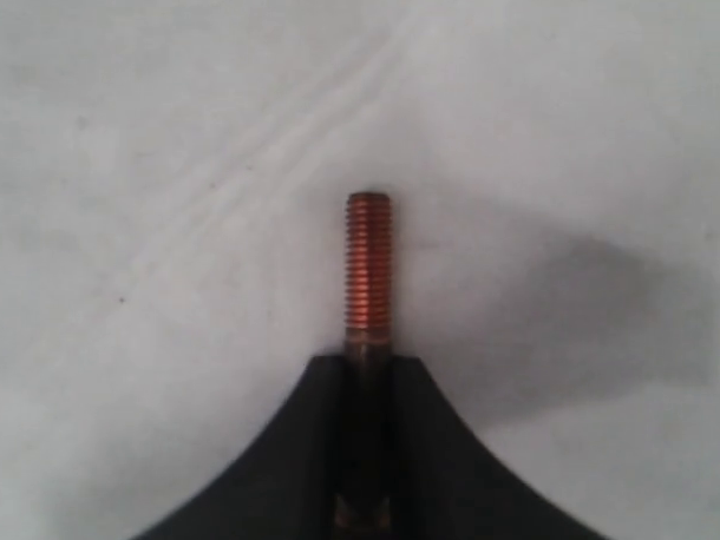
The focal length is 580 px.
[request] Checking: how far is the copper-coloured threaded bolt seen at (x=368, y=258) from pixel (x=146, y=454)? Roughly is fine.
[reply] 6 centimeters.
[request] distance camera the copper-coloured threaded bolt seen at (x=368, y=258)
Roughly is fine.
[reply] 11 centimeters.
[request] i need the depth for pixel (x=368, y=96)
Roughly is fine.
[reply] 11 centimeters.
